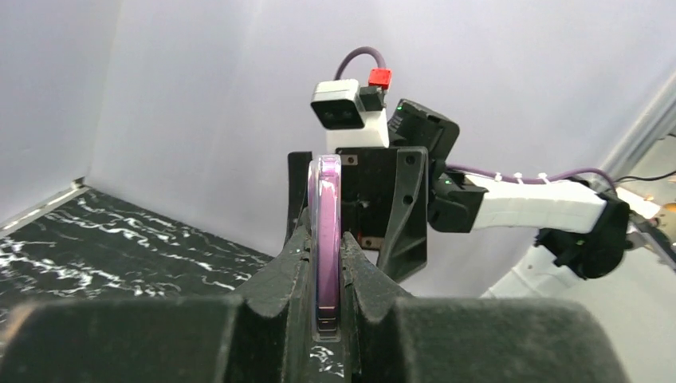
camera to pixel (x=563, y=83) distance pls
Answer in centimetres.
68.3cm
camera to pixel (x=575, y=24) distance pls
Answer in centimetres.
64.3cm
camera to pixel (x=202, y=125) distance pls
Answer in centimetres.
72.9cm
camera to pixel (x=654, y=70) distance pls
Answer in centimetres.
67.0cm
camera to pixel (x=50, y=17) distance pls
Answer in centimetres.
52.5cm
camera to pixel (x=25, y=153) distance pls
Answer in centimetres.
57.3cm
